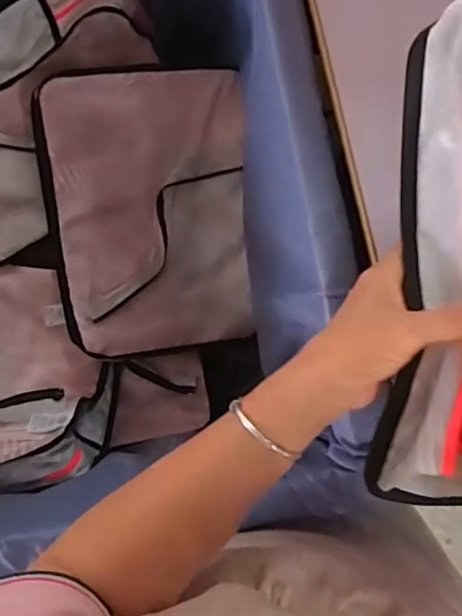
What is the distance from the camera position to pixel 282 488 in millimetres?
528

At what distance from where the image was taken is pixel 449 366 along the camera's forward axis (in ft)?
1.100

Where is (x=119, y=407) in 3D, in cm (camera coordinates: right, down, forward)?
(-20.3, 18.2, 99.0)

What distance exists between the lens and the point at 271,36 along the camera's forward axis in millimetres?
549

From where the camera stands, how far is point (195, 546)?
33.3 cm

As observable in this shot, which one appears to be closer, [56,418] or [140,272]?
[56,418]

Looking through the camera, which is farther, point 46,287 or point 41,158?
point 46,287

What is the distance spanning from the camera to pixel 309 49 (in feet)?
1.812

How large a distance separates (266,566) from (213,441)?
12.0 centimetres

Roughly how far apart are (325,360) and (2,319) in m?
0.824

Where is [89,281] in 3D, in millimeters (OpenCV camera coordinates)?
(-244, -45, 942)

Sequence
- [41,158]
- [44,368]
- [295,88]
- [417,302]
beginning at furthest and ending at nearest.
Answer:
[44,368]
[41,158]
[295,88]
[417,302]

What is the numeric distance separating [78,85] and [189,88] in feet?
0.597

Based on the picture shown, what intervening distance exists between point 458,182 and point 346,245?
209 mm

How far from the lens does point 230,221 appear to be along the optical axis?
40.10 inches

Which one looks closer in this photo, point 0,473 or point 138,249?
point 0,473

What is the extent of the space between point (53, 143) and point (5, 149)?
0.436 feet

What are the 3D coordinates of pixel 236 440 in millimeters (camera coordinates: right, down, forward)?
(3, 83, 339)

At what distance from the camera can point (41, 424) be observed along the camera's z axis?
83.9 cm

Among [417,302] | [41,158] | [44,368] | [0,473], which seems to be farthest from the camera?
[44,368]

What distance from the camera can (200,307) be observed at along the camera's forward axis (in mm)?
1014

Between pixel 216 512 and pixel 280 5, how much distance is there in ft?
1.555

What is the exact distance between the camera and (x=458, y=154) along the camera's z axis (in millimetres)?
341
